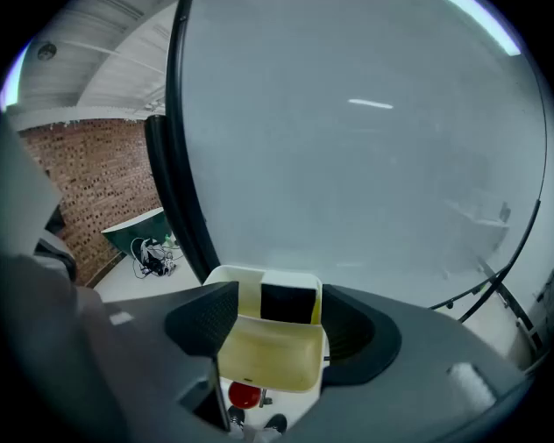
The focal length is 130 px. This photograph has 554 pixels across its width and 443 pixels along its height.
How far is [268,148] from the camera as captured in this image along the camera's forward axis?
2.88 inches

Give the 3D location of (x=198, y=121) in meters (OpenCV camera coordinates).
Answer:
(-0.055, -0.070, 0.072)

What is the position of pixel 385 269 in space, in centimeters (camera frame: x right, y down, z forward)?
(9.5, 4.2, 9.3)

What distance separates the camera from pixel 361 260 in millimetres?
94

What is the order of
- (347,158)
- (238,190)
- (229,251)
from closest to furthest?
(347,158), (238,190), (229,251)

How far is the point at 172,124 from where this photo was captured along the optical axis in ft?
0.23

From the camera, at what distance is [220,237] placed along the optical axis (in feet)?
0.36

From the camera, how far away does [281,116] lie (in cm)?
6.3

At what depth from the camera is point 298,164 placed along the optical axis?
0.242 ft

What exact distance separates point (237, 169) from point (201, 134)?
0.127 feet

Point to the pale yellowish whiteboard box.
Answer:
[269, 353]

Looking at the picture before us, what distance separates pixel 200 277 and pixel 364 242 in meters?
0.17

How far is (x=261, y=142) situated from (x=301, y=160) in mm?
26

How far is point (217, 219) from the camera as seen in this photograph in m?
0.10

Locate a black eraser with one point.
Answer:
(289, 302)

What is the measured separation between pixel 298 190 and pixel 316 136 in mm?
34

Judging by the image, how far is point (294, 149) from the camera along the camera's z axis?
7.1 cm

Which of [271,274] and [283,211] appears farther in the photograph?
[271,274]

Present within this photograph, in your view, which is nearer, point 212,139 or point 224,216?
point 212,139
